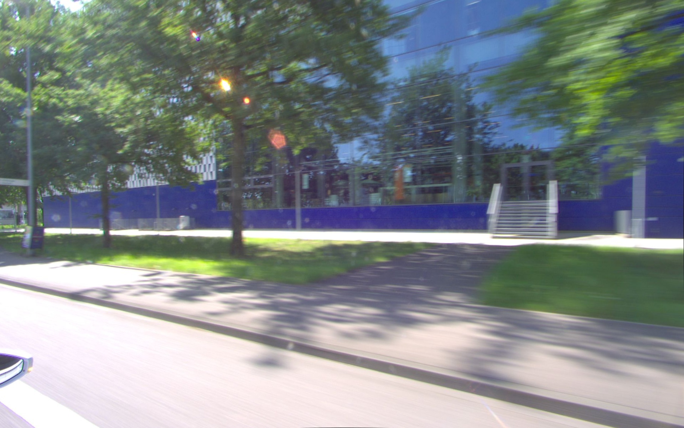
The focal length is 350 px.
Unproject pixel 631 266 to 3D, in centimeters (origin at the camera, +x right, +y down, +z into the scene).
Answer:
(754, 115, 914)

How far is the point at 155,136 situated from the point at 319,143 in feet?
36.0

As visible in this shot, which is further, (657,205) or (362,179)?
(362,179)

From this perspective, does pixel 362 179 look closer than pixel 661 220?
No

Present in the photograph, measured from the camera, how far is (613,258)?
9.96 m

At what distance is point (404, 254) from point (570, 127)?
607cm

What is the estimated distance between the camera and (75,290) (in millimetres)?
7225

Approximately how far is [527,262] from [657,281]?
8.64 ft

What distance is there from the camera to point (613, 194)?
18.8 m

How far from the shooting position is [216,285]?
741 cm

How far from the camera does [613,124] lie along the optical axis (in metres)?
9.40

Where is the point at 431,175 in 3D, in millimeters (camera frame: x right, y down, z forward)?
(8664, -4255, 34159)

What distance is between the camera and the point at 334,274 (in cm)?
823

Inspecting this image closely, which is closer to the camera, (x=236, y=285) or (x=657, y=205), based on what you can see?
(x=236, y=285)

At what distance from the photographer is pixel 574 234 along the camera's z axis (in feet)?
62.0

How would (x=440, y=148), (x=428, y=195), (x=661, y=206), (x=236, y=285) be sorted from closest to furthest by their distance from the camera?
1. (x=236, y=285)
2. (x=661, y=206)
3. (x=428, y=195)
4. (x=440, y=148)

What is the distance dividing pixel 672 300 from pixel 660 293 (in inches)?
6.6

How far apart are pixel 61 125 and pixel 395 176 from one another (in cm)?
2748

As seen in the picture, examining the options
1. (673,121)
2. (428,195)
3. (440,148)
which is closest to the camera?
(673,121)

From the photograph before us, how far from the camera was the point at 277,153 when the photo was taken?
18.9 meters

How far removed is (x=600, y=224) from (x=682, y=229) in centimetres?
331

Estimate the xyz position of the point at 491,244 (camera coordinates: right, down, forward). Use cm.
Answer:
(655, 100, 1541)

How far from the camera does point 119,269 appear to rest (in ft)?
33.1
